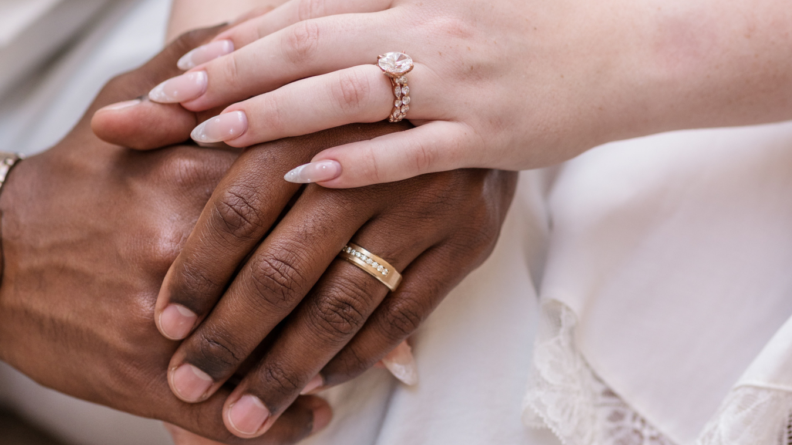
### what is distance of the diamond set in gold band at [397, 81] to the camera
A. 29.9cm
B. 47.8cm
A

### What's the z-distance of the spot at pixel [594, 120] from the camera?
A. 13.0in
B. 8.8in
A

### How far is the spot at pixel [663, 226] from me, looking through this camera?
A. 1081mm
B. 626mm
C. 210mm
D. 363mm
D

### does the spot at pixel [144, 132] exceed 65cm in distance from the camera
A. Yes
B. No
B

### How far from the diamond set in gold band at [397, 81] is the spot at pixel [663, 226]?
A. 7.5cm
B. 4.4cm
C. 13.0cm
C

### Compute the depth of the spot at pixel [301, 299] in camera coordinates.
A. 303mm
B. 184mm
A

